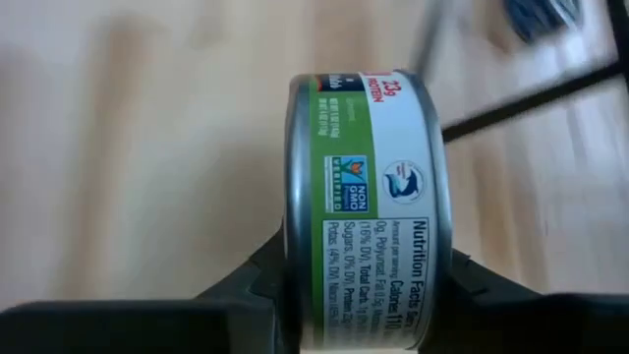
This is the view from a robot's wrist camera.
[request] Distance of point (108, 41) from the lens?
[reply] 11.7 cm.
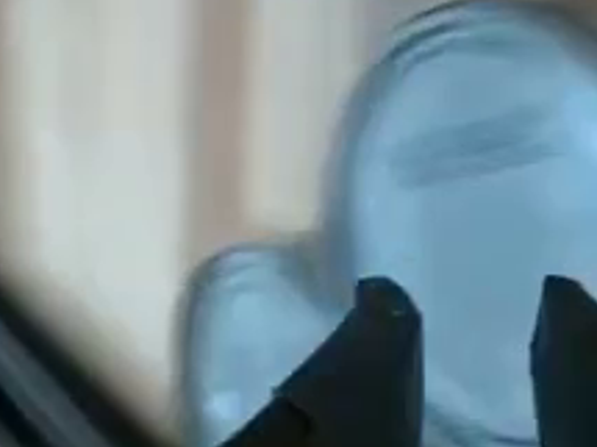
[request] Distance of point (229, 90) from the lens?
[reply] 26.5 cm.
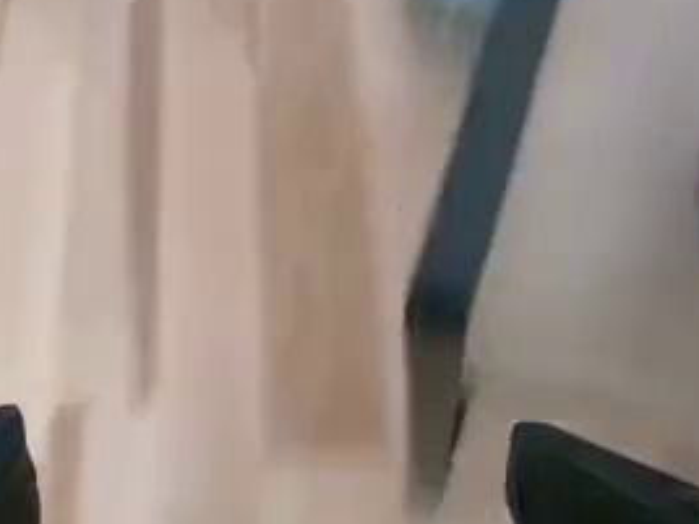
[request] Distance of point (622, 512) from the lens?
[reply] 8.6 cm.
